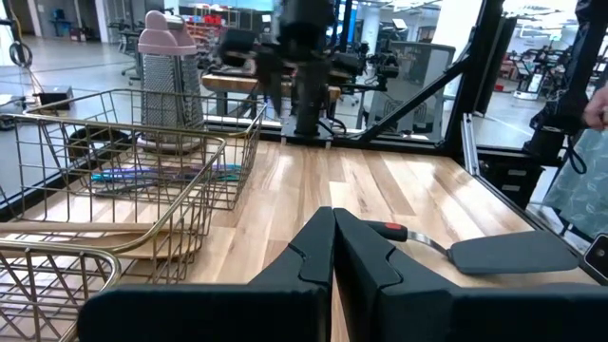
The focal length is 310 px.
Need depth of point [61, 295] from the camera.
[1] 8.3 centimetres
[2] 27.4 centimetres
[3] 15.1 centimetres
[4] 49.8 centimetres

2

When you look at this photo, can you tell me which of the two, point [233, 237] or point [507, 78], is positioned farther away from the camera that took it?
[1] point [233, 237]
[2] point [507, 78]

2

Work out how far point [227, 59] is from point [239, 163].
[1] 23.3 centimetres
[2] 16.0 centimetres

1

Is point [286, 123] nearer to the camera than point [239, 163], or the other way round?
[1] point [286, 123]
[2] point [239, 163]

2

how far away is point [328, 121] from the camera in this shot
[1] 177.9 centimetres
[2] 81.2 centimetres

2

